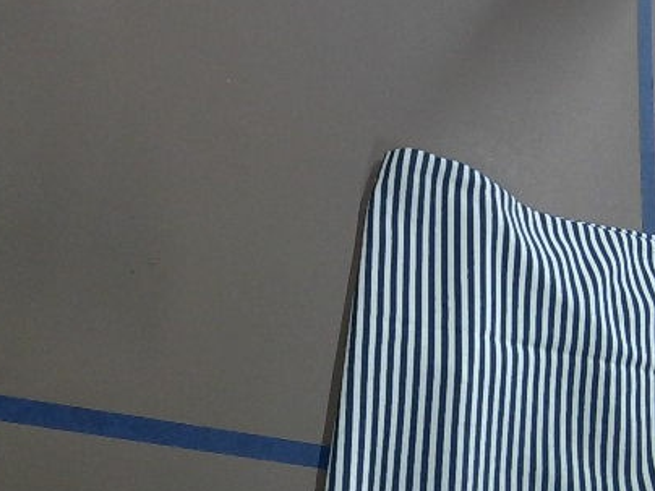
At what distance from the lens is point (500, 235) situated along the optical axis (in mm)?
381

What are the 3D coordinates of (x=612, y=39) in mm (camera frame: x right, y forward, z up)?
(170, 448, 123)

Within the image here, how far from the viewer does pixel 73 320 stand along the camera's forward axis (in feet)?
1.067

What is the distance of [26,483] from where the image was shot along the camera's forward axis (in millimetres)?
301

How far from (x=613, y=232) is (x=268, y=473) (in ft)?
0.730

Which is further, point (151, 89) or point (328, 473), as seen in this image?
point (151, 89)

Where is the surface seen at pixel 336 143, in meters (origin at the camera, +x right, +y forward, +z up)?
(0.005, 0.383, 0.052)

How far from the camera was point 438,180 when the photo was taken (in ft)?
1.260

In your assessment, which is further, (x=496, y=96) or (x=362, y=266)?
(x=496, y=96)

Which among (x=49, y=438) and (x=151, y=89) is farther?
(x=151, y=89)

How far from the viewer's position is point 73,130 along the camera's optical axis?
35.2cm

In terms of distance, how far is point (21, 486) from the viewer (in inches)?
11.83

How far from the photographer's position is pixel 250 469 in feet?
1.059

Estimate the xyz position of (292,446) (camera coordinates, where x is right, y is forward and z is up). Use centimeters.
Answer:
(-1.5, 33.0, -8.8)

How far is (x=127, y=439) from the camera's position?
31.5cm

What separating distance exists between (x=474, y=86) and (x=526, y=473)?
0.205 metres

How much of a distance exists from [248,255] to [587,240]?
180mm

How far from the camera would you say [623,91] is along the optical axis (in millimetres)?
437

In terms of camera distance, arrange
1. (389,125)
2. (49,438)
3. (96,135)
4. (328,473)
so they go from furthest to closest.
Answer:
(389,125) > (96,135) > (328,473) > (49,438)

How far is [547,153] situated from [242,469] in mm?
232

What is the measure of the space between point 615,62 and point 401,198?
0.171 meters

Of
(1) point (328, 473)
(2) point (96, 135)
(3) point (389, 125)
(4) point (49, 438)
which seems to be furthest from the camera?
(3) point (389, 125)

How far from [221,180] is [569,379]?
196 mm
